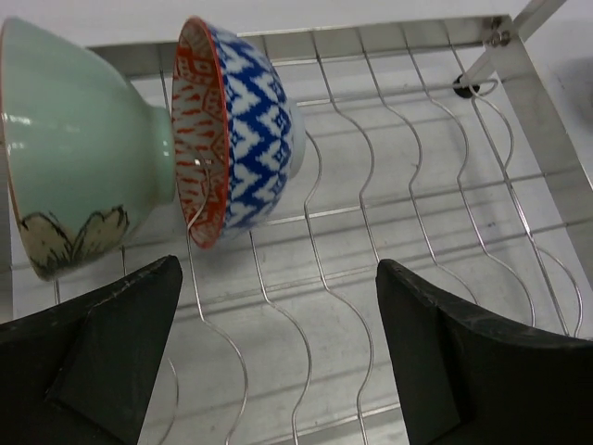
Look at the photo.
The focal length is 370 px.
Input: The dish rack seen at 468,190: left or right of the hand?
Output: right
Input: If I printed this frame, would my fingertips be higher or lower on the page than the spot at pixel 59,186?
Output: lower
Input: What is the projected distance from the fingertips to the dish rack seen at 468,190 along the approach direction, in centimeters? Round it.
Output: about 14 centimeters
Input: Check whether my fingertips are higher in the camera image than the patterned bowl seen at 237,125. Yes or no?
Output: no
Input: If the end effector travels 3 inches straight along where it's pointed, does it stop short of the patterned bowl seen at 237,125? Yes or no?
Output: no
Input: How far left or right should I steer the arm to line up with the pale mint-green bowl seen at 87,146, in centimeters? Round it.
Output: 7 centimeters left
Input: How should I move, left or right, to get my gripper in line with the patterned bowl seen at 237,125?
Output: left
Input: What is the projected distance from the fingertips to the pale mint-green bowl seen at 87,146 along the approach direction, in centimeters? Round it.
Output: about 3 centimeters
